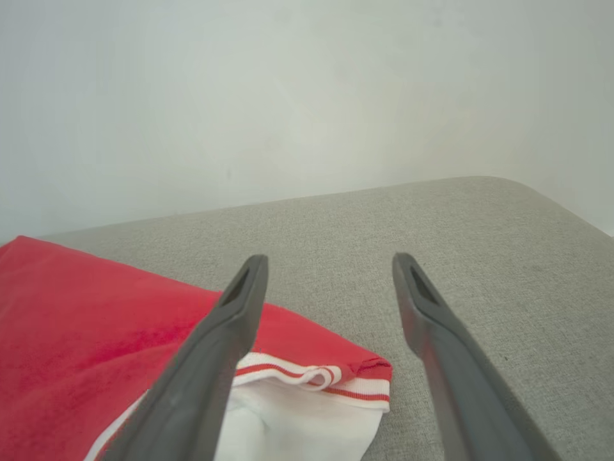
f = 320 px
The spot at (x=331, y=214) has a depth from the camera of 37 cm.
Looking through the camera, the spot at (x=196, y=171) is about 57 cm away.
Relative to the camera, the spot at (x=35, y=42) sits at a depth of 47 cm.
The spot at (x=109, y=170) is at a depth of 57 cm.
